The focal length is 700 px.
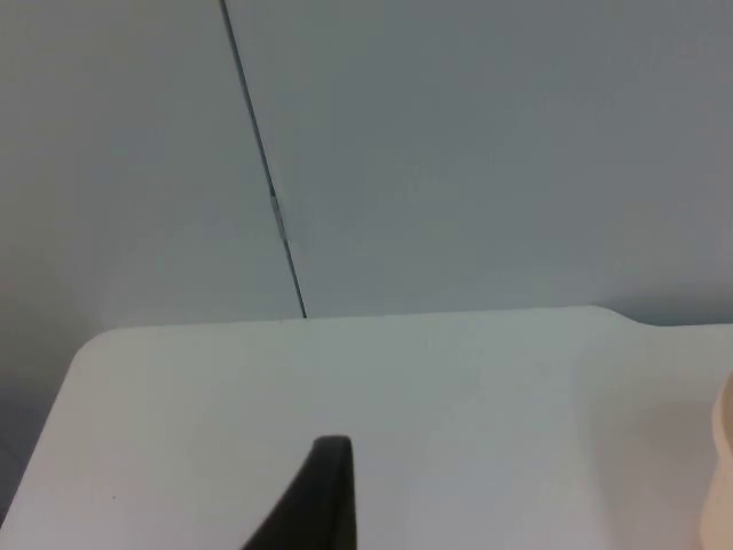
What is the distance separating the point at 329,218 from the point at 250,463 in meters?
0.21

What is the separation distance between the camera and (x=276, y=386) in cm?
61.6

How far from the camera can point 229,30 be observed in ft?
1.50

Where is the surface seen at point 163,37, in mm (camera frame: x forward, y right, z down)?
(465, -136, -164)

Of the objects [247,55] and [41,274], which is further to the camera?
[41,274]

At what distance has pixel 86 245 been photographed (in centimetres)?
60.8

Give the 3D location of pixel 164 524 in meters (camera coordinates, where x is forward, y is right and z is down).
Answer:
(0.529, -0.154, 0.176)

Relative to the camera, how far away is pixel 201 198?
22.27 inches

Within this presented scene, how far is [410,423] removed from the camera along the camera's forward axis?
57.3cm

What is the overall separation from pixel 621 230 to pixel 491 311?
13.8 centimetres

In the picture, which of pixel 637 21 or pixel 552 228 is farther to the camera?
pixel 552 228

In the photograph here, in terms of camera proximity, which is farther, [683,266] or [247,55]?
[683,266]

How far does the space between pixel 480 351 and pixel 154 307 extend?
0.31 meters

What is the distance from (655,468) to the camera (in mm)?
523

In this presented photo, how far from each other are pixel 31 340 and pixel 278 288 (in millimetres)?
268

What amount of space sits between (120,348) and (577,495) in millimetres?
428

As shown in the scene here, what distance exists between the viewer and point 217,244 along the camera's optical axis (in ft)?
1.98

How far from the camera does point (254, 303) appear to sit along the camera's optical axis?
0.66m

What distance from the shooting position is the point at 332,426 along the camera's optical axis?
1.896 feet

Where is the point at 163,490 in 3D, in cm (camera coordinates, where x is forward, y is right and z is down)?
(55.0, -16.1, 15.8)

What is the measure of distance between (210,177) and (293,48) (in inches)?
5.18
